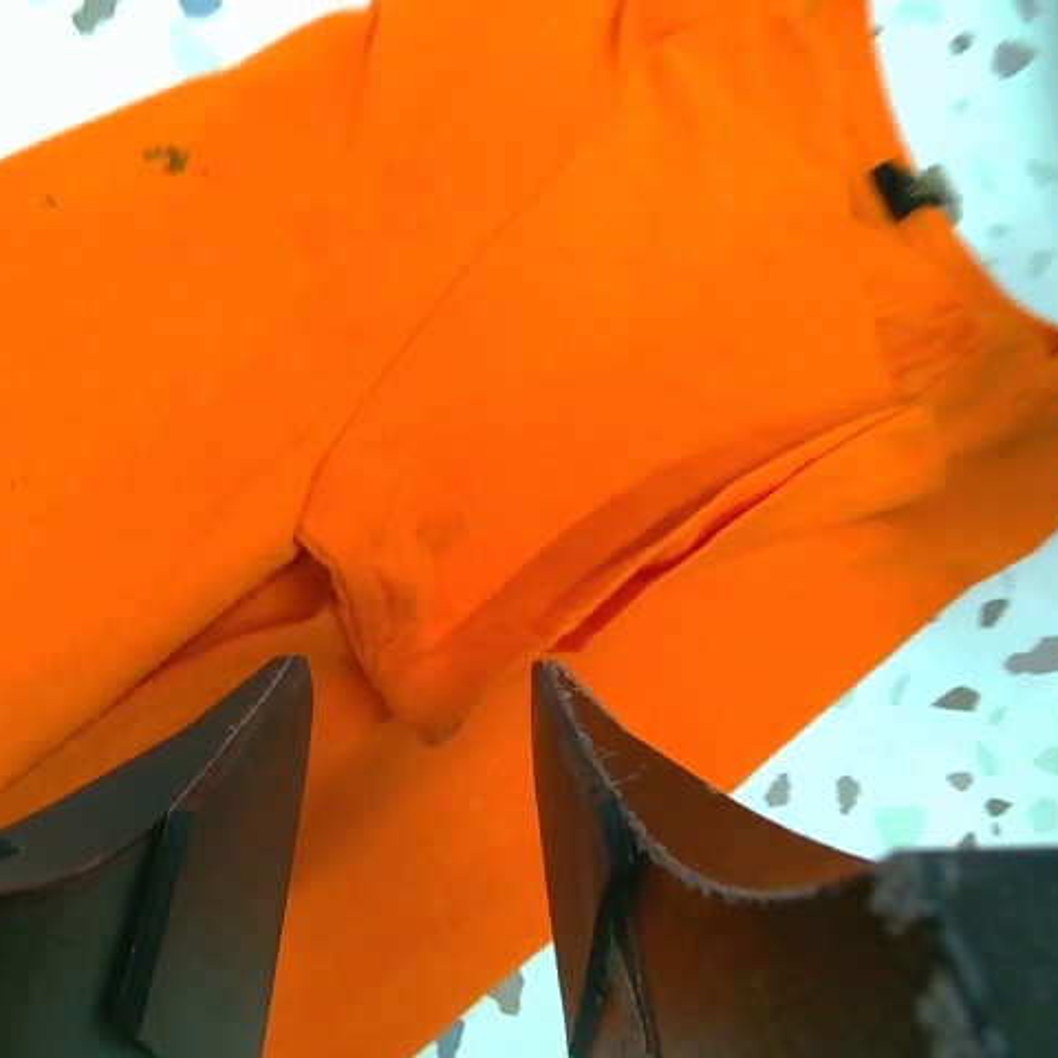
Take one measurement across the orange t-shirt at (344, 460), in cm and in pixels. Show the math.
Real size: about 19.6 cm
Edges: (168, 93), (539, 864)
Apparent size = sqrt((539 - 168)^2 + (864 - 93)^2) = 856 px
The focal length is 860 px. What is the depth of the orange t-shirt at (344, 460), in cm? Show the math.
Depth = focal length * real size / apparent size = 860 * 19.6 / 856 = 19.7 cm
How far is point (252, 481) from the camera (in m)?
0.184
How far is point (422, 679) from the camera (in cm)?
19.6
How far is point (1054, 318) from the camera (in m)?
0.287
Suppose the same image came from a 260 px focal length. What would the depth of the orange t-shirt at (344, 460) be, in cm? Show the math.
Depth = focal length * real size / apparent size = 260 * 19.6 / 856 = 6.0 cm
